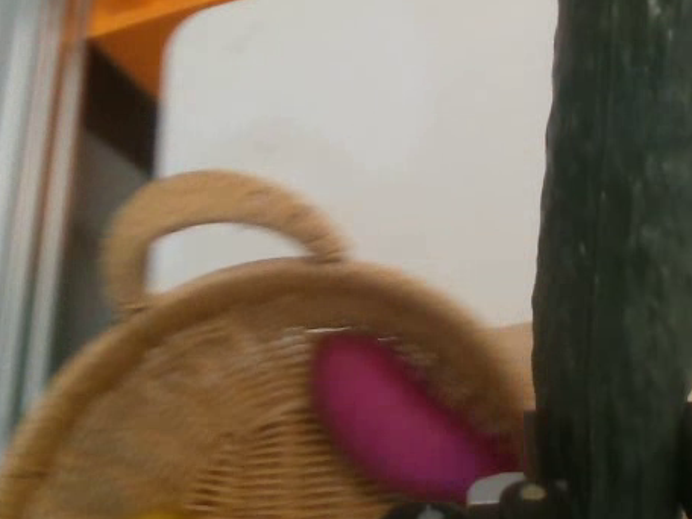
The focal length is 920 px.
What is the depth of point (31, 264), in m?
0.636
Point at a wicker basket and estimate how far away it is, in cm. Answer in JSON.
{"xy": [182, 410], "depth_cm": 43.0}
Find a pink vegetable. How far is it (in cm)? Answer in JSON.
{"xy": [412, 443], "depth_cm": 38.0}
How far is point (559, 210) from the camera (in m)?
0.165
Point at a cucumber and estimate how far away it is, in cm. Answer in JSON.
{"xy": [648, 35], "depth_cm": 15.1}
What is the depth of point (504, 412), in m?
0.368
